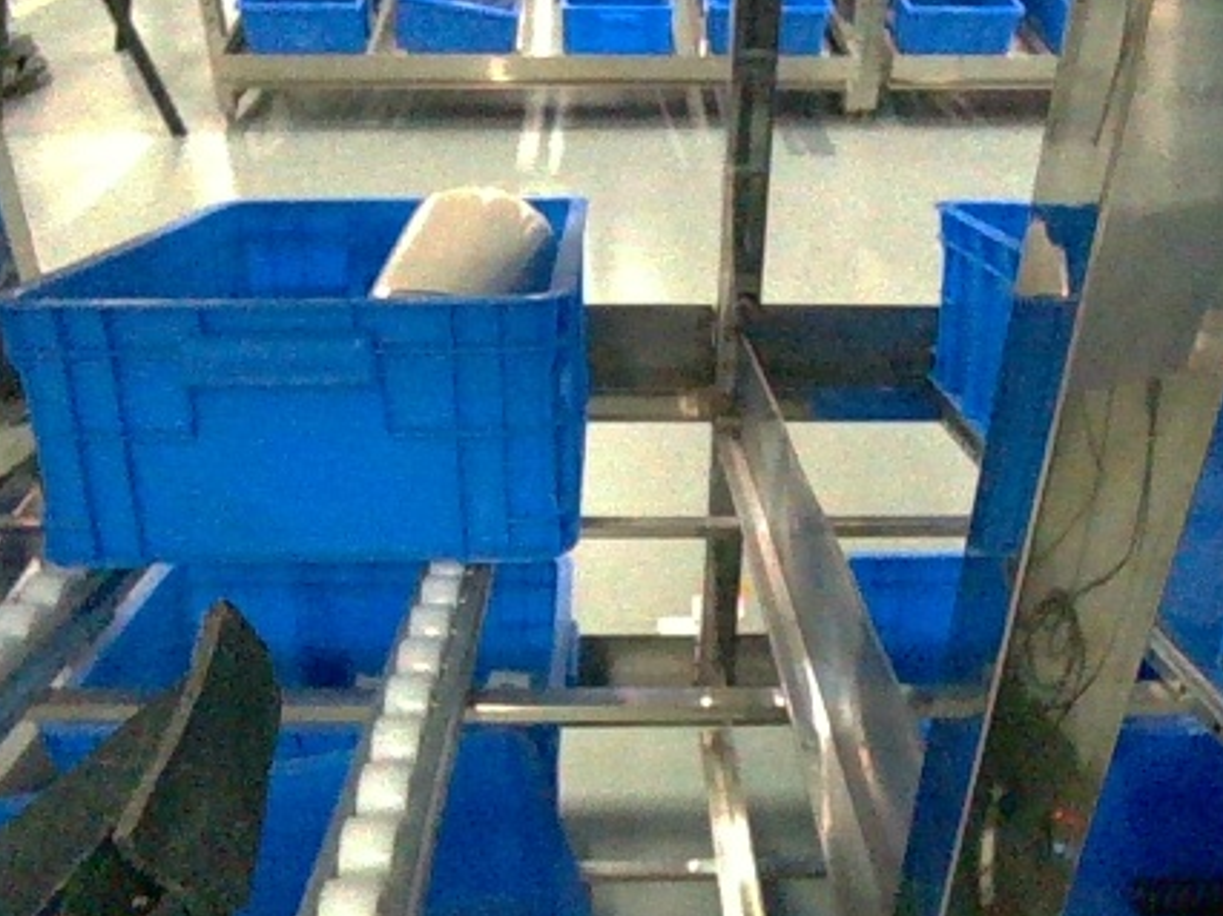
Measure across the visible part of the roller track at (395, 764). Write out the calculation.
Real span ≈ 4.4 cm
Endpoints: (360, 756), (450, 777)
Apparent span = √((450 - 360)² + (777 - 756)²) = 92 px
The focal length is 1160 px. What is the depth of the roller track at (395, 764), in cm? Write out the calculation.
Depth = focal length · real span / apparent span = 1160 · 4.4 / 92 = 55.5 cm
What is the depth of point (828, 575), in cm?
64.1
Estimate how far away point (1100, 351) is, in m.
0.248
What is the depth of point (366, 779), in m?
0.508
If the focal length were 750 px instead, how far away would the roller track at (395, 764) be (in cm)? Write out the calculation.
Depth = focal length · real span / apparent span = 750 · 4.4 / 92 = 35.9 cm
